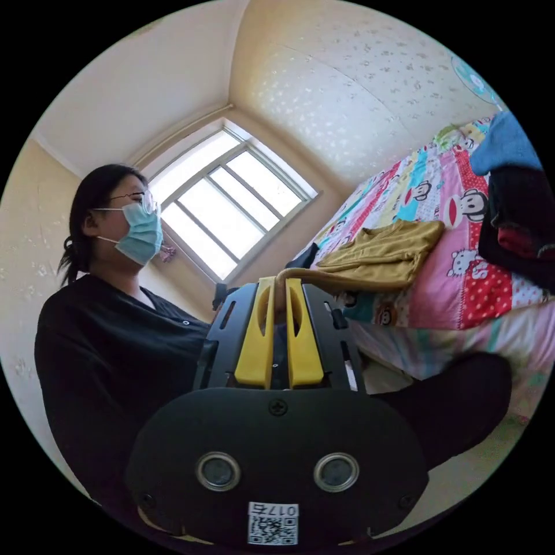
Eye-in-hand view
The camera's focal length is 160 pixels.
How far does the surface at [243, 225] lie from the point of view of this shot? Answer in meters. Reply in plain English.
The distance from the camera to the surface at [243, 225] is 2.112m.
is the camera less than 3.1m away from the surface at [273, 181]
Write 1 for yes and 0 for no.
1
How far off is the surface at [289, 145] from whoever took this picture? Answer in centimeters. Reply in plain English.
In this image, the depth of the surface at [289, 145] is roughly 201.3cm.
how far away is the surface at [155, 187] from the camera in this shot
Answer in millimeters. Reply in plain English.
The estimated depth of the surface at [155, 187] from the camera is 1770mm.
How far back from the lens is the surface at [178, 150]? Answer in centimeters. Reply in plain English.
The estimated depth of the surface at [178, 150] from the camera is 176.1cm.
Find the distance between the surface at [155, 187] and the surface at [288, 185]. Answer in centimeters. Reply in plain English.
distance from the surface at [155, 187] to the surface at [288, 185] is roughly 205.2cm
